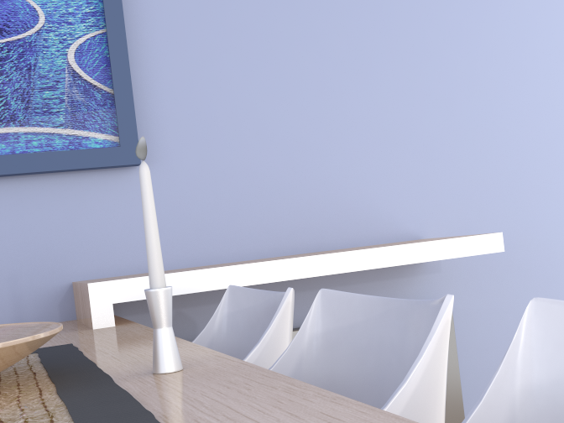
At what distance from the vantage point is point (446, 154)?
2885mm

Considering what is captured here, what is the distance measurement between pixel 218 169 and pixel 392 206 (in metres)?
0.68

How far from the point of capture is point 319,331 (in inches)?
54.7

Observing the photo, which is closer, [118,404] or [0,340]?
[118,404]

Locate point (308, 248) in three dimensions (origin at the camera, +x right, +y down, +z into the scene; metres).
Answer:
(0.09, 0.13, 2.65)

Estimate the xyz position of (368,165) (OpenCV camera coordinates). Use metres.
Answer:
(0.31, -0.17, 2.76)

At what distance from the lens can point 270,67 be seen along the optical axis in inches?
105

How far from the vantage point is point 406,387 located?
3.18 feet

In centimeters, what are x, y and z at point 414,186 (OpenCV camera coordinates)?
(49, -9, 282)

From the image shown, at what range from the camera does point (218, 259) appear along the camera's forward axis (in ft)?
8.30

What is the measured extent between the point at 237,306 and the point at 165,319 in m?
0.86

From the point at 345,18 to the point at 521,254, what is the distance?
3.73 ft

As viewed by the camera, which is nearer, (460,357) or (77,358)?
(77,358)

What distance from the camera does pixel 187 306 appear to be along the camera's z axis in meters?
2.48

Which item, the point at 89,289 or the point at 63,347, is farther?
the point at 89,289

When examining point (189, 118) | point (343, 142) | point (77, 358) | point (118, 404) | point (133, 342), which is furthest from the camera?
point (343, 142)

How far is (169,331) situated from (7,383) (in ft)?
0.92

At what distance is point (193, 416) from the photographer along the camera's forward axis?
0.76 meters

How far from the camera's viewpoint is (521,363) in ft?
2.76

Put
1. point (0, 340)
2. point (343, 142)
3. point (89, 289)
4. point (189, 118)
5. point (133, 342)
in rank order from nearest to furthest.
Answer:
point (0, 340)
point (133, 342)
point (89, 289)
point (189, 118)
point (343, 142)

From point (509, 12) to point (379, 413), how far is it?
2662 mm

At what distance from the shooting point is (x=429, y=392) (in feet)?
3.22

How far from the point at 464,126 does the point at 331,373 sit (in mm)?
1787
